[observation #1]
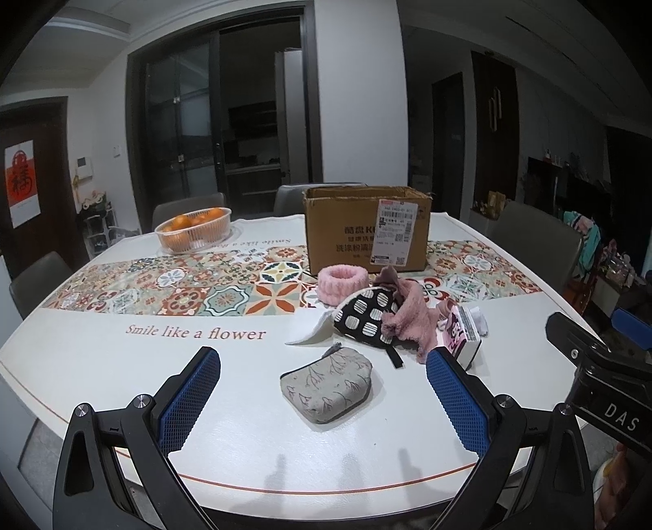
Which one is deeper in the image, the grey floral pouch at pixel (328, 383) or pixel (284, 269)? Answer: Pixel (284, 269)
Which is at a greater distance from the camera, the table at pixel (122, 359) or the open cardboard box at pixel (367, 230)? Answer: The open cardboard box
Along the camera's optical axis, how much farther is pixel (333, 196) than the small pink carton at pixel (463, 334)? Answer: 29.5 centimetres
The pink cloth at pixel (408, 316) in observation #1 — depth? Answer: 30.1 centimetres
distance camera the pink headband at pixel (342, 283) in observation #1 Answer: 37.1 centimetres
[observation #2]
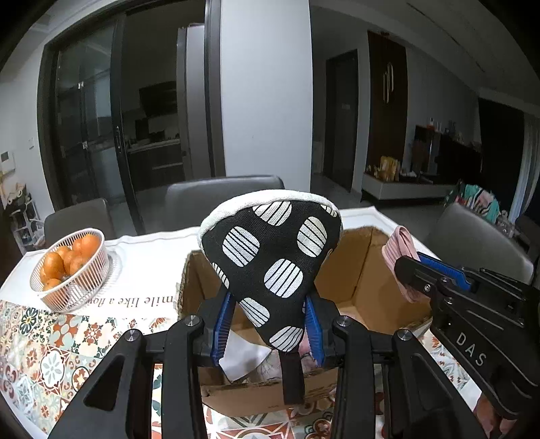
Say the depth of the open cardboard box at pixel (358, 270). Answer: 27.9 centimetres
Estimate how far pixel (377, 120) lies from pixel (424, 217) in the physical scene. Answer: 132.4 centimetres
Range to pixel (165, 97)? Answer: 247.1 centimetres
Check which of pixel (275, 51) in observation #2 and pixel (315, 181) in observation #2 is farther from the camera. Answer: Pixel (315, 181) in observation #2
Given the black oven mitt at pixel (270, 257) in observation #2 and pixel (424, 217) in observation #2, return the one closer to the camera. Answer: The black oven mitt at pixel (270, 257) in observation #2
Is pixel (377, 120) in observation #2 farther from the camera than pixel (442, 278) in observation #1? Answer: Yes
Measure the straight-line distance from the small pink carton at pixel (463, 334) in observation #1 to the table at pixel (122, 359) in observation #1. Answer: 47.6 centimetres
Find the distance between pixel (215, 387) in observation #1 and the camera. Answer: 25.9 centimetres
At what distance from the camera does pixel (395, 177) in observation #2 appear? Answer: 207.4 centimetres
